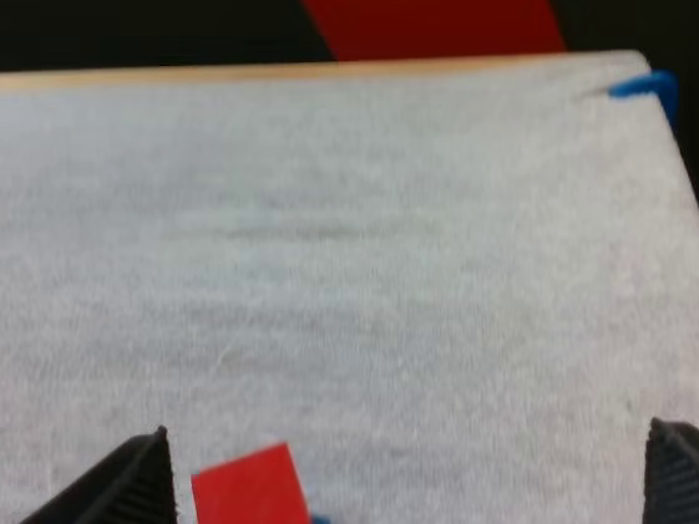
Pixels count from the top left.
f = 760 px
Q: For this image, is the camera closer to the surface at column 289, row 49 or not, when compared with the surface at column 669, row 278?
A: No.
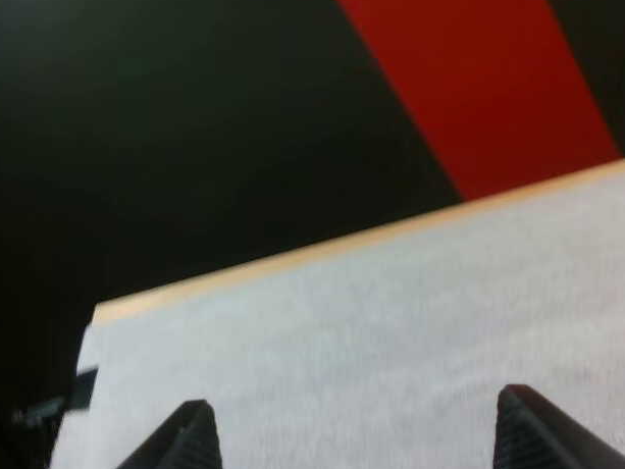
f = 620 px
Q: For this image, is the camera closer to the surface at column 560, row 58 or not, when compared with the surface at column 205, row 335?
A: No.
